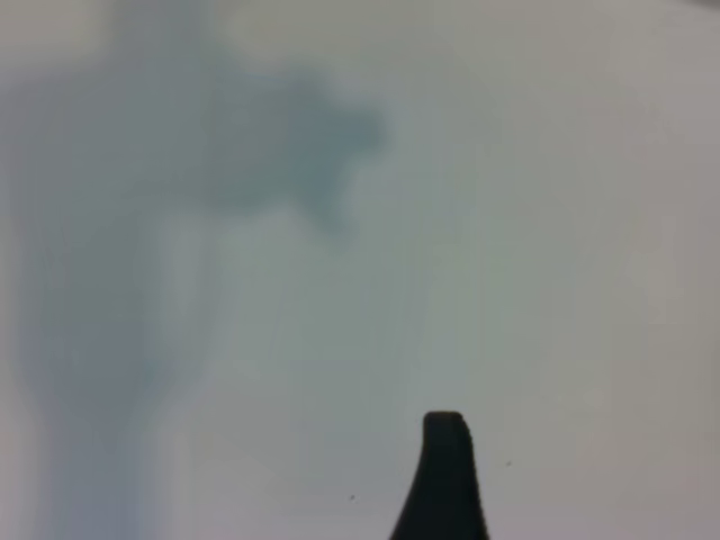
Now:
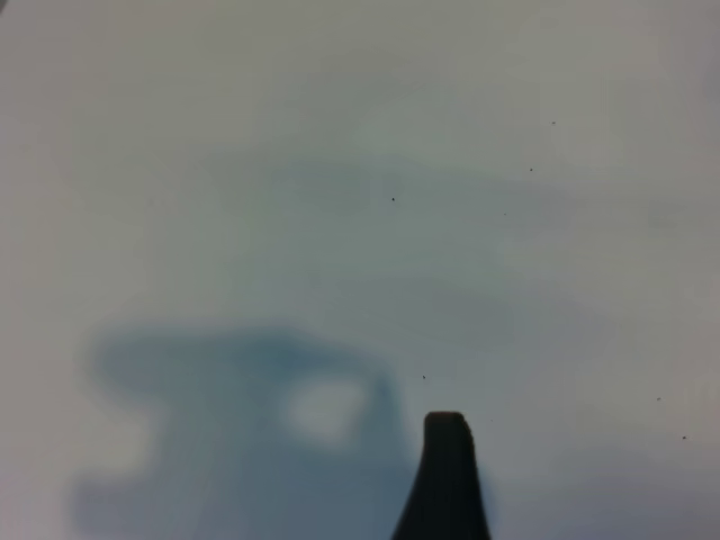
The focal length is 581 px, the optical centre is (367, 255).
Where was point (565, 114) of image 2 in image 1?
[532, 470]
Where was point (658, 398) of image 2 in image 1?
out of view
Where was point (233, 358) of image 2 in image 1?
out of view
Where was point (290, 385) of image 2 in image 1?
out of view
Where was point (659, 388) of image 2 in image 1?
out of view
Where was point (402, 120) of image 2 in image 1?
[354, 476]
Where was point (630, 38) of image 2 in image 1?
[623, 367]
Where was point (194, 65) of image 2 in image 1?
[111, 390]
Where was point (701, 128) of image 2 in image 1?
[666, 491]
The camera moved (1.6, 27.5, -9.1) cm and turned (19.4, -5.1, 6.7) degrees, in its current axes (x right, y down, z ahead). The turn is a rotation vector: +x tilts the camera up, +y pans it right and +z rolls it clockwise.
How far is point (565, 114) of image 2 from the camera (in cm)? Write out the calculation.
Match in image 1: (532, 470)
Lens distortion: small
With the camera's turn undone = (532, 470) rotated by (-19.4, 5.1, -6.7) degrees = (677, 719)
Disparity in y = 719 − 114 = 605 px
Pixels from centre = 719 − 255 = 464 px
Depth = (focal length × move down − pixels from centre × move ahead) / disparity = (581 × 27.5 − 464 × (-9.1)) / 605 = (15977.5 − (-4222.4)) / 605 = 20199.9 / 605 = 33.4 cm
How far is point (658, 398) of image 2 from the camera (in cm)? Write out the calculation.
Match in image 1: out of view, so can't triangulate
Estimated depth ≈ 27.8 cm
